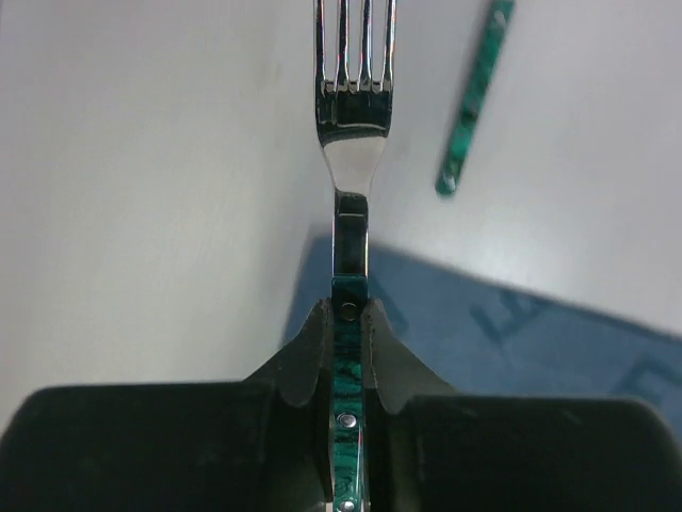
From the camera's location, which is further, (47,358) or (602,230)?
(47,358)

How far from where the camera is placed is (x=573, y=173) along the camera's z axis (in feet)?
0.846

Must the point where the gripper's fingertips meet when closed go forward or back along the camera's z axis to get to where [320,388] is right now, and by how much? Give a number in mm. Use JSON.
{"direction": "back", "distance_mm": 75}

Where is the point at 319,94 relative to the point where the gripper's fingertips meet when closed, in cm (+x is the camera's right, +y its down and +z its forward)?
(-0.9, -6.7, -2.7)

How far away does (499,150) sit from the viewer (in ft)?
0.839

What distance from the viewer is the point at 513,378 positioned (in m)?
0.300

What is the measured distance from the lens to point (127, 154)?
26.4 centimetres

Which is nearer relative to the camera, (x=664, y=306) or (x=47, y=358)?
(x=664, y=306)

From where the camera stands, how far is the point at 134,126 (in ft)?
0.847

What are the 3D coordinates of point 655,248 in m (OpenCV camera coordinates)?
(0.203, -0.006, 0.270)

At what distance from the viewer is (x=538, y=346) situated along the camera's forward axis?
0.959 feet

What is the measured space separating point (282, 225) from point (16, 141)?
0.178 meters

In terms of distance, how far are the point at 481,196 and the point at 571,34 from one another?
0.338 feet

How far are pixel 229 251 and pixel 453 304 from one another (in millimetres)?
156

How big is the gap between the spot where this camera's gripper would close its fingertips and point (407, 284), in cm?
13.9

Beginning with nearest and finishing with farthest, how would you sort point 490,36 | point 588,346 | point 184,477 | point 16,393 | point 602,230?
point 184,477 < point 490,36 < point 602,230 < point 588,346 < point 16,393

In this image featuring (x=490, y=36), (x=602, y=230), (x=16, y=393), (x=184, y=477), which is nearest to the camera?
(x=184, y=477)

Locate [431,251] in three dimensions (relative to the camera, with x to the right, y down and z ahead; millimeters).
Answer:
(56, -4, 275)

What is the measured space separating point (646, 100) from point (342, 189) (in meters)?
0.221

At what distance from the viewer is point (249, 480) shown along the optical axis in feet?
0.096

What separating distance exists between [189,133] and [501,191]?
0.199 meters

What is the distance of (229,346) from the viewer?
0.301 meters

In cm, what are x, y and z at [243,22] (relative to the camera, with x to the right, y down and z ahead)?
(-6.0, -13.5, 23.9)

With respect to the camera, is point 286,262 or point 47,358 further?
point 47,358

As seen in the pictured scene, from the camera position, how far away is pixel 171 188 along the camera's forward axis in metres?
0.269

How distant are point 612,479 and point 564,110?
0.267 metres

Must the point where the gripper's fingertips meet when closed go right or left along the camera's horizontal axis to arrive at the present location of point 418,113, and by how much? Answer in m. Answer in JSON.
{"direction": "right", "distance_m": 0.042}
